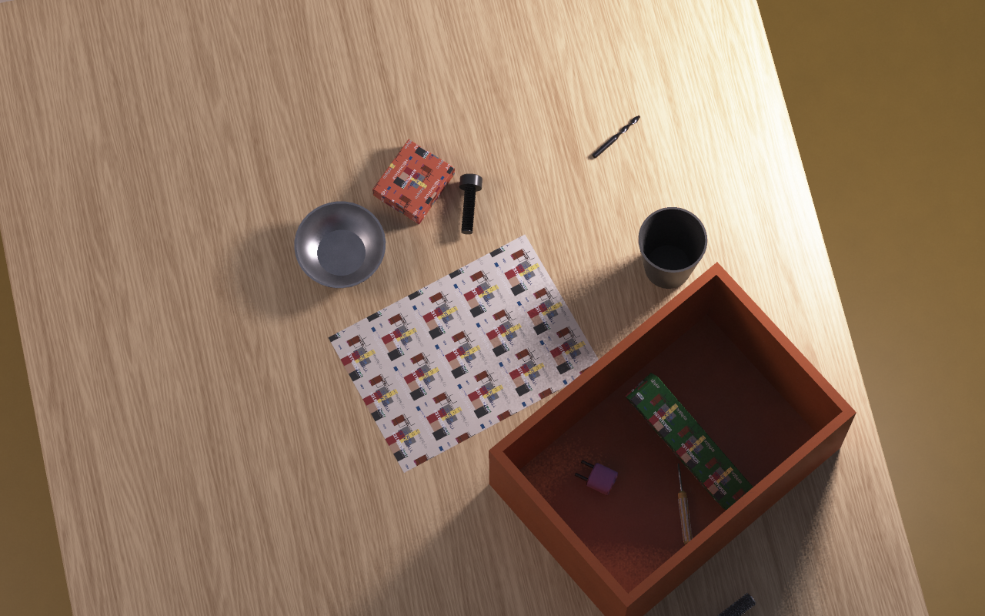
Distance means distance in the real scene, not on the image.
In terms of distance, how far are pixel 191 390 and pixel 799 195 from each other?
2.784 feet

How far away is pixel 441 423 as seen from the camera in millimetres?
3732

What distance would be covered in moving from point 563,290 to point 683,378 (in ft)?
0.651

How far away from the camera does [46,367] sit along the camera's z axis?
3.756 metres

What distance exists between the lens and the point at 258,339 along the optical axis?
3767 millimetres

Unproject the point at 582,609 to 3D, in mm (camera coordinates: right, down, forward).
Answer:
(115, 385, 3657)

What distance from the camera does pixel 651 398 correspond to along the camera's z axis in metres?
3.626

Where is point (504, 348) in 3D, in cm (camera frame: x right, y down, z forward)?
(1.6, 5.3, 376.3)

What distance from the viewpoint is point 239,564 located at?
3.676 metres

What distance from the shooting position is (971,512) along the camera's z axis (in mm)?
4647

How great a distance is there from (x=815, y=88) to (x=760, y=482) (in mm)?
1480

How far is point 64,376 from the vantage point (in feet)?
12.310

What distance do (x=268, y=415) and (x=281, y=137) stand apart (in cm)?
38.8

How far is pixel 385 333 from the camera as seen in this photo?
376.9cm
